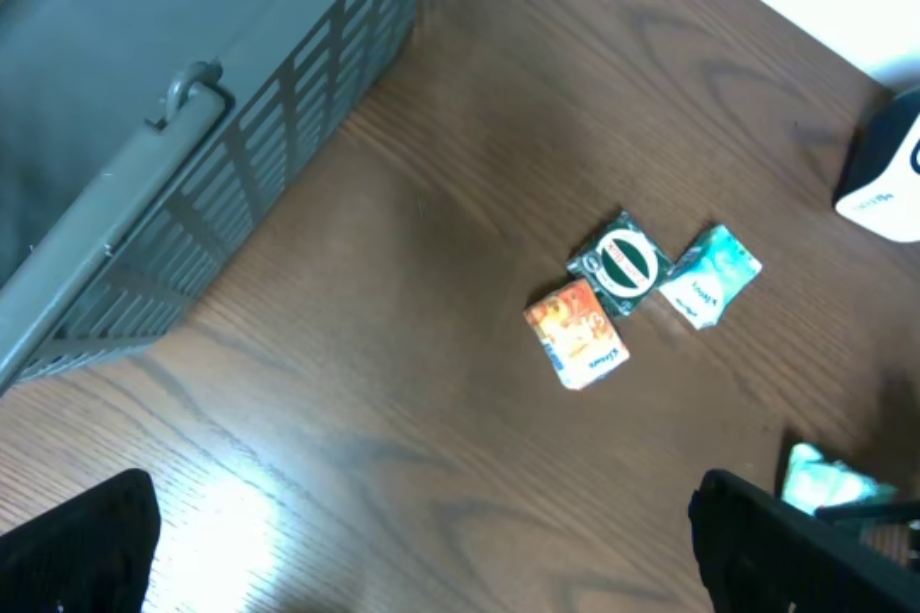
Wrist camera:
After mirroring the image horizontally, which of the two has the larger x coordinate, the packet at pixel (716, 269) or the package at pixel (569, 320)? the package
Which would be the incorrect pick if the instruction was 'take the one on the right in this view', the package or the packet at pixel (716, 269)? the package
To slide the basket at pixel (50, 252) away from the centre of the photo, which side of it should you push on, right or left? right
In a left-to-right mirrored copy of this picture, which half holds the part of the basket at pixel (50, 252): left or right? right
